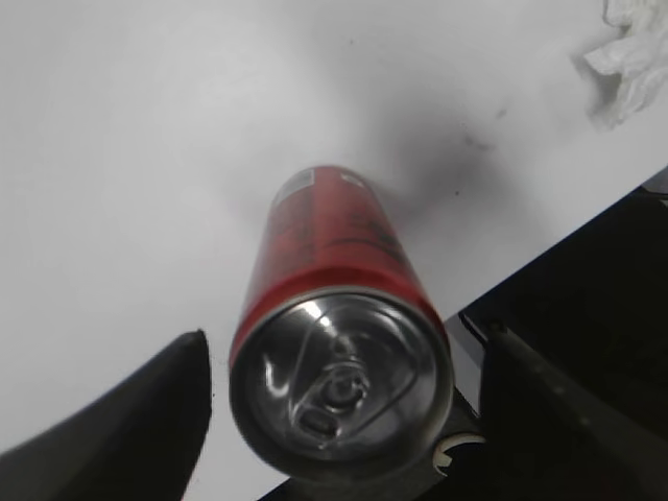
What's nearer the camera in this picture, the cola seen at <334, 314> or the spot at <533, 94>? Going with the cola seen at <334, 314>.
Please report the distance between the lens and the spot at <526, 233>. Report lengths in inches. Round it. The spot at <526, 233> sits about 11 in away.
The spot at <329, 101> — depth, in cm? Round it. Close to 24 cm.
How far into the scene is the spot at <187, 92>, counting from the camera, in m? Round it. The camera is 0.23 m from the spot at <187, 92>.
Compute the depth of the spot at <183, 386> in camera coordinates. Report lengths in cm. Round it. I'd say 10 cm.
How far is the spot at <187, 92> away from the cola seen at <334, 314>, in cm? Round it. Around 16 cm.
